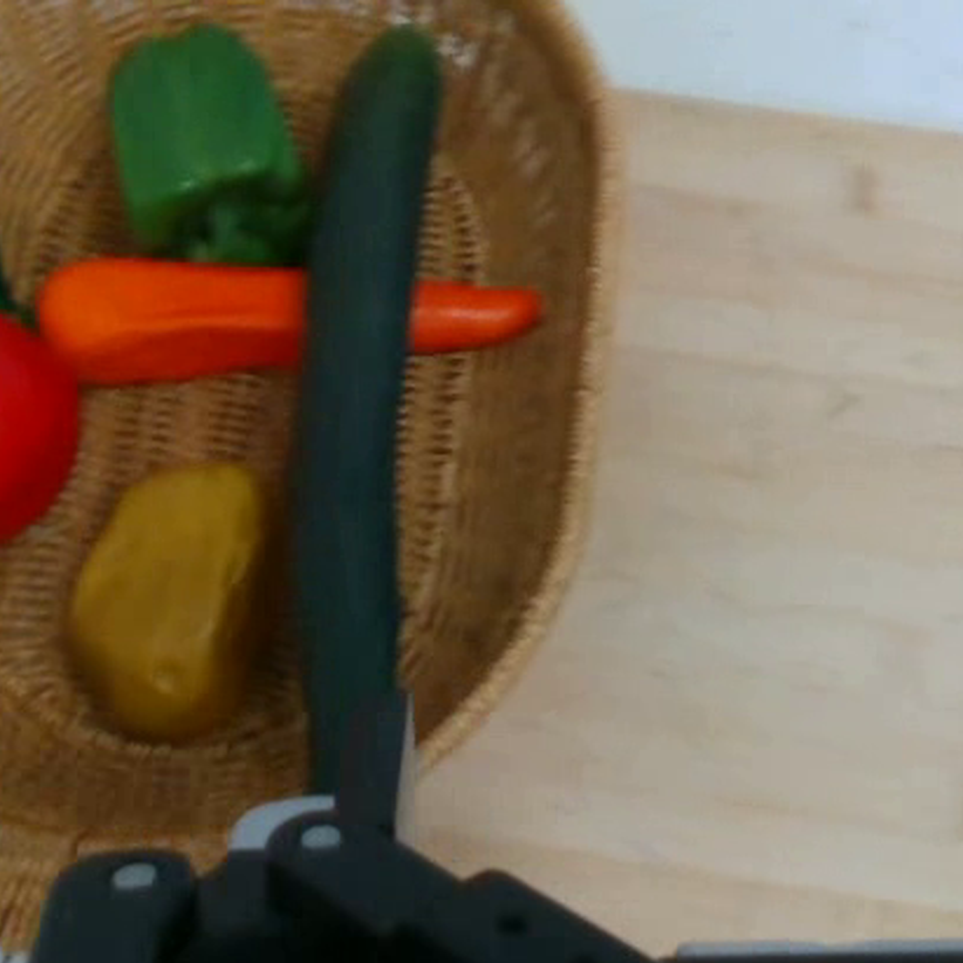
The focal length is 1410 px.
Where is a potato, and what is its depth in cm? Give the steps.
Pixel: (165, 600)
Endpoints: (154, 741), (181, 466)
Span in the image = sqrt((181 - 154)^2 + (741 - 466)^2) = 276 px
Actual span: about 8.9 cm
Depth = focal length * actual span / span in the image = 1410 * 8.9 / 276 = 45.5 cm
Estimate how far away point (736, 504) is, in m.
0.516
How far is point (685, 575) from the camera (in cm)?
50.6
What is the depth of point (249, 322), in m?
0.495
